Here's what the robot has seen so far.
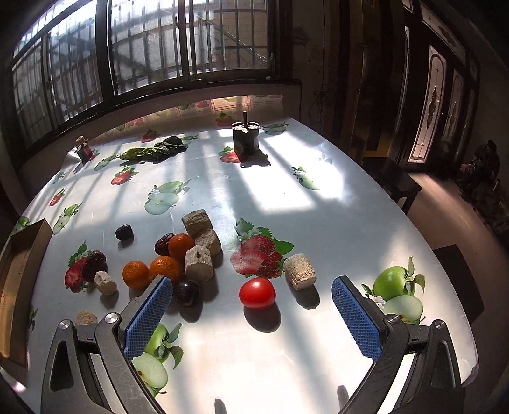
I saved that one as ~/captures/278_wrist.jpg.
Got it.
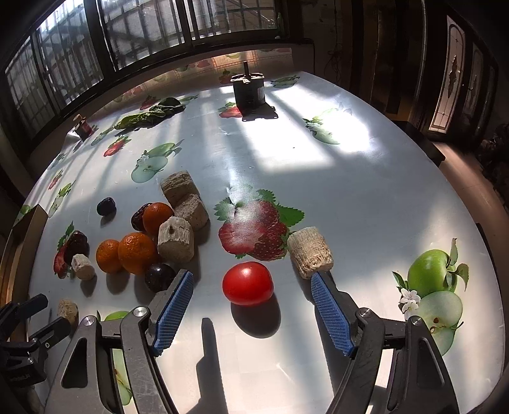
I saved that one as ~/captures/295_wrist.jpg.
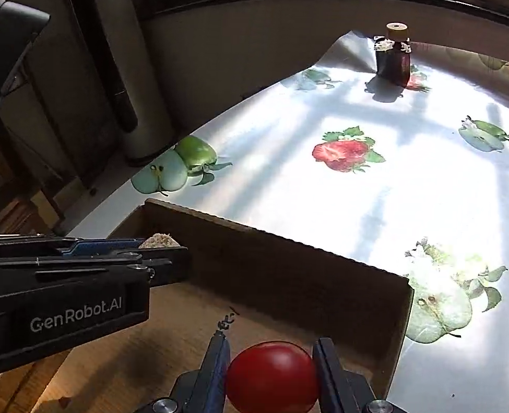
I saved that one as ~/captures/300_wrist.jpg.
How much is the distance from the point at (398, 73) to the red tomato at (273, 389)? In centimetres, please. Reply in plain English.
About 49.0 centimeters, straight-line.
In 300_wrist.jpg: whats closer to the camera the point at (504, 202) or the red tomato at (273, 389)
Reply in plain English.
Going with the red tomato at (273, 389).
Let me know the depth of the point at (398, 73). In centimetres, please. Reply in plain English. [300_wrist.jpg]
Close to 43.5 centimeters.
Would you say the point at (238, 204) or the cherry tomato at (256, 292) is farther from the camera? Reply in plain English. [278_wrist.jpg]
the point at (238, 204)
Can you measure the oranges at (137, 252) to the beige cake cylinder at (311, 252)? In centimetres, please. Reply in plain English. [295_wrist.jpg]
It's about 12.6 centimeters.
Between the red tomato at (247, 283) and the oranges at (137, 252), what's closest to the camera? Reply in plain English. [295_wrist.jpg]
That would be the red tomato.
